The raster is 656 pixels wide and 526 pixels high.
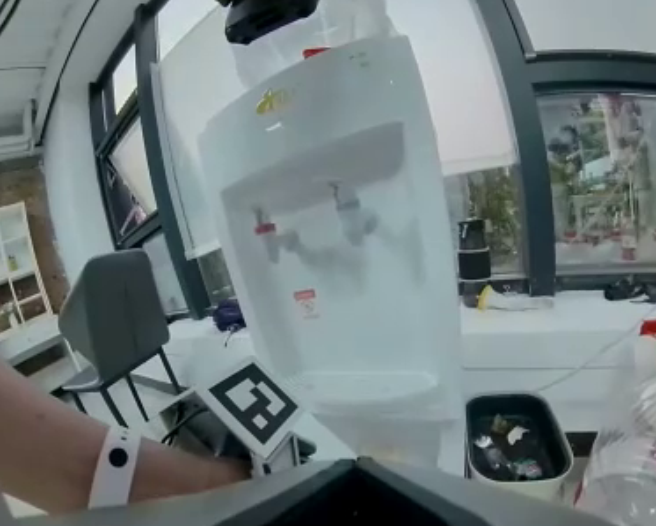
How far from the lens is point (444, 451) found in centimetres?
32.3

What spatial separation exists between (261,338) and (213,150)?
0.885 ft

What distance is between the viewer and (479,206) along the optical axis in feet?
2.615

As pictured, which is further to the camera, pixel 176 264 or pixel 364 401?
pixel 176 264

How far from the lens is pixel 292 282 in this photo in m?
0.370

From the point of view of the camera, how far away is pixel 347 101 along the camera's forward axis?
26.3 cm

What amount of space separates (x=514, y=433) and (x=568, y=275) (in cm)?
50.2

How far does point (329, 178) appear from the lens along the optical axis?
1.006 feet

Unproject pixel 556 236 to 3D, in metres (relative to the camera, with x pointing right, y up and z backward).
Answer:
(0.702, 0.121, -0.681)

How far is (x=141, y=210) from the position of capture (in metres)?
1.834

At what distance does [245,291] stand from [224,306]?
0.864 m

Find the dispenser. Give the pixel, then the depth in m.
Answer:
[329, 229], 0.332 m

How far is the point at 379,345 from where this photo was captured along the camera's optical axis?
32.7cm

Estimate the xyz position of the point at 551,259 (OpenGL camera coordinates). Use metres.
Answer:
(0.621, 0.043, -0.617)

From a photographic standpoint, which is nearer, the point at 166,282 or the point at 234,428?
the point at 234,428

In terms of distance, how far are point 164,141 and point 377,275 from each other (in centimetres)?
171.2

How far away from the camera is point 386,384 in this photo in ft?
1.006

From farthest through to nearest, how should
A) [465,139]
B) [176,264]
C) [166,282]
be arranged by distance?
[166,282], [176,264], [465,139]

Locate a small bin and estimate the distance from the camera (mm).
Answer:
[514,440], 410 mm
